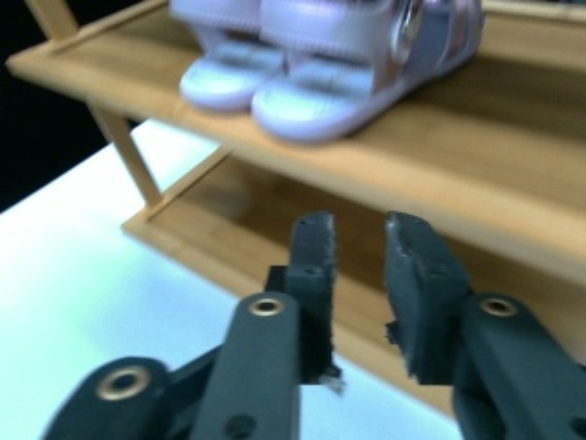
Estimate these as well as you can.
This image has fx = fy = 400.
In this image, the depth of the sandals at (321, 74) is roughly 19.9 centimetres.
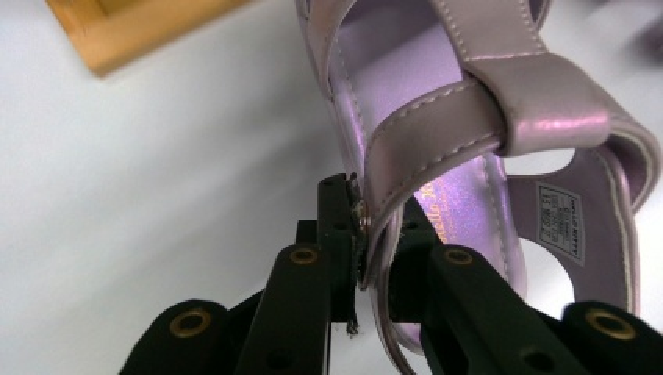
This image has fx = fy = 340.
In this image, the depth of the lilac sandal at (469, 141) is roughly 6.4 centimetres.
